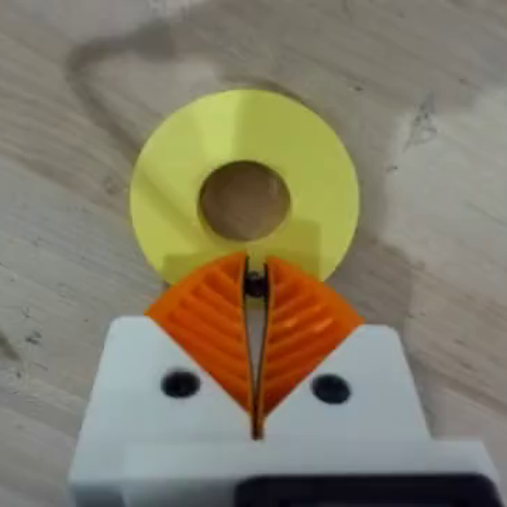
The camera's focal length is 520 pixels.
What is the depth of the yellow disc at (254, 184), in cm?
20.1
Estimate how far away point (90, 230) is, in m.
0.221
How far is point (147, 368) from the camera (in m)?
0.146
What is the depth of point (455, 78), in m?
0.200
